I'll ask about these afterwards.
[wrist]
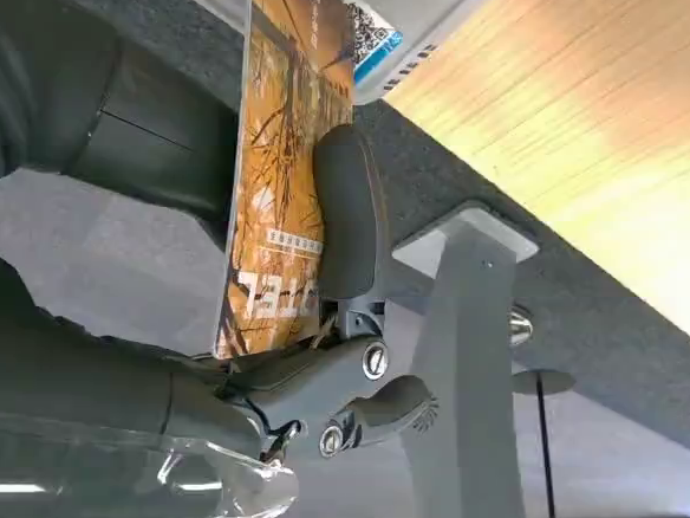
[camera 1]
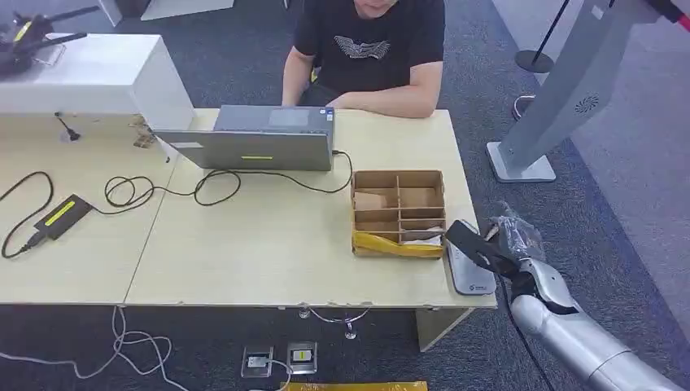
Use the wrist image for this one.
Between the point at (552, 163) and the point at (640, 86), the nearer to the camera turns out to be the point at (640, 86).
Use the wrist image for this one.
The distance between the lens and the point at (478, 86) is 186 mm.
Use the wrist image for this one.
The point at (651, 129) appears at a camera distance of 195 mm.
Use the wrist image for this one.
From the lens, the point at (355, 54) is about 144 mm away.
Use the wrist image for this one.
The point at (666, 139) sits 198 mm from the camera.
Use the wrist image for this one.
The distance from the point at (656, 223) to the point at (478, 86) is 115 mm.
